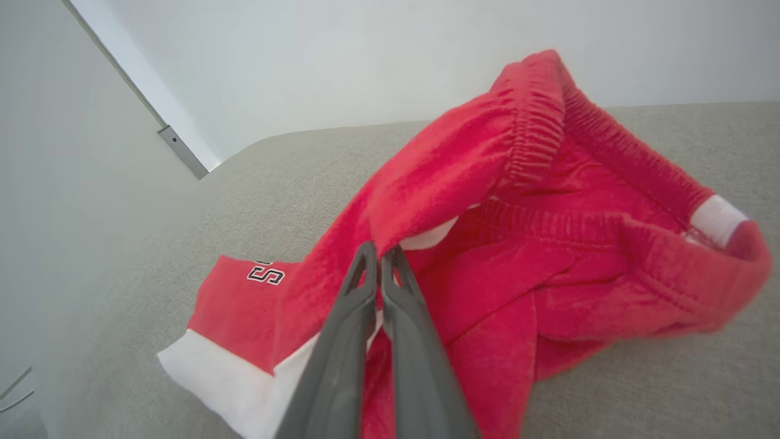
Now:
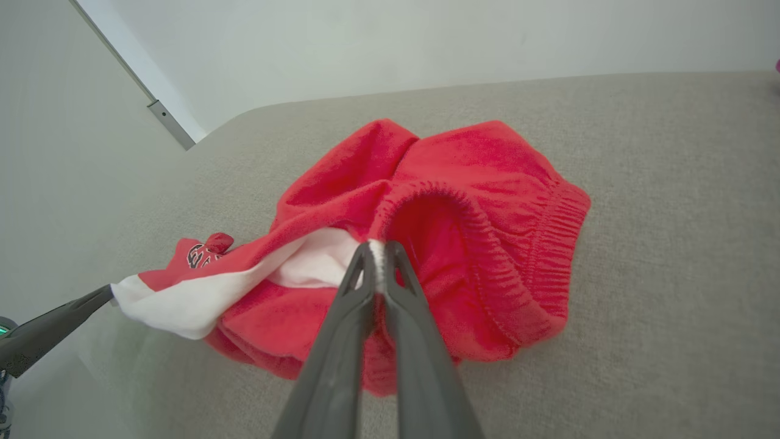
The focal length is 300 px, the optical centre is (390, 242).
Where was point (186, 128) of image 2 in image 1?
[198, 156]
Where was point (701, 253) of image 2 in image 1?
out of view
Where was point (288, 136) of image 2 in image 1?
[312, 176]
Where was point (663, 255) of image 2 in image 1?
out of view
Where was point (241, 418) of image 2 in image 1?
out of view
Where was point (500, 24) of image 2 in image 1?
[557, 39]
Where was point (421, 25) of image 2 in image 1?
[460, 45]
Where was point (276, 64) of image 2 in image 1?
[294, 93]
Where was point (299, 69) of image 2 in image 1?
[318, 97]
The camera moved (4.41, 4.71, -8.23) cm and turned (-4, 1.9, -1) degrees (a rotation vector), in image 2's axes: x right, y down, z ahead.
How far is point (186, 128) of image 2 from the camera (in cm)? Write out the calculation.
Match in image 1: (198, 156)
Lens distortion: small
With the camera's turn undone = (198, 156) rotated by (4, -1.9, 1) degrees = (181, 127)
Disparity in x = 181 - 186 = -5 px, too small to triangulate
Estimated depth ≈ 117.3 cm
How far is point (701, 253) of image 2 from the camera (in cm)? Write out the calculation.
Match in image 1: out of view, so can't triangulate
Estimated depth ≈ 15.6 cm
